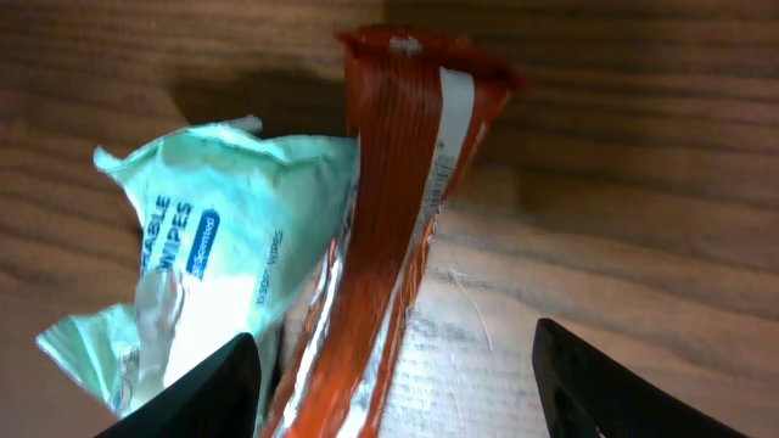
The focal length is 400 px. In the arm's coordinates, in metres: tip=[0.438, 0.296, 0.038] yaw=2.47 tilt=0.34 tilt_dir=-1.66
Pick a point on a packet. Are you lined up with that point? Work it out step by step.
Packet: pixel (429, 86)
Going straight down, the gripper lands at: (399, 326)
Offset right in the picture ≈ 0.008 m
Offset up in the picture ≈ 0.067 m
Picture right, in the arm's axes = (cos(yaw), sin(yaw)) = (cos(2.47), sin(2.47)) = (-0.783, 0.622)
Picture up, in the arm's axes = (-sin(yaw), cos(yaw)) = (-0.622, -0.783)
Move = offset right · picture right + offset up · picture up = 0.008 · (-0.783, 0.622) + 0.067 · (-0.622, -0.783) = (-0.048, -0.047) m
Target = tip + move = (0.438, 0.296) + (-0.048, -0.047) = (0.390, 0.249) m
Length of the move = √((-0.048)² + (-0.047)²) = 0.067 m
Lined up (within 0.02 m)? 0.067 ≥ 0.02, so no
